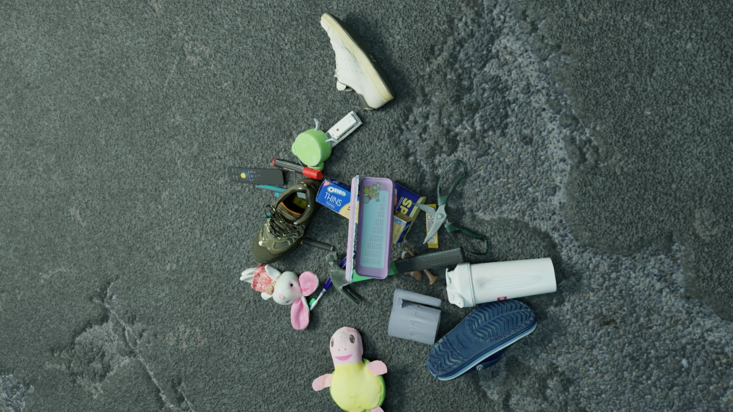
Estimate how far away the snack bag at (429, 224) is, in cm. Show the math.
Opposite edges: (430, 204), (433, 248)
True size across the line of sight ~ 9.9 cm
Size in the image = sqrt((433 - 430)**2 + (248 - 204)**2) = 44 px
Focal length ~ 530 px
Depth = focal length * true size / size in the image = 530 * 9.9 / 44 = 119.2 cm
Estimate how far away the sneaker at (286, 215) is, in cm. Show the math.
Opposite edges: (304, 178), (267, 263)
True size across the line of sight ~ 20.9 cm
Size in the image = sqrt((304 - 267)**2 + (263 - 178)**2) = 93 px
Depth = focal length * true size / size in the image = 530 * 20.9 / 93 = 119.1 cm
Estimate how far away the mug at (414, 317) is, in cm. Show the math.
Opposite edges: (391, 311), (439, 322)
True size across the line of sight ~ 10.9 cm
Size in the image = sqrt((439 - 391)**2 + (322 - 311)**2) = 49 px
Depth = focal length * true size / size in the image = 530 * 10.9 / 49 = 117.9 cm
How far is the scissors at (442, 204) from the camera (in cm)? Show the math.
Opposite edges: (454, 159), (482, 255)
True size across the line of sight ~ 21.7 cm
Size in the image = sqrt((482 - 454)**2 + (255 - 159)**2) = 100 px
Depth = focal length * true size / size in the image = 530 * 21.7 / 100 = 115.0 cm
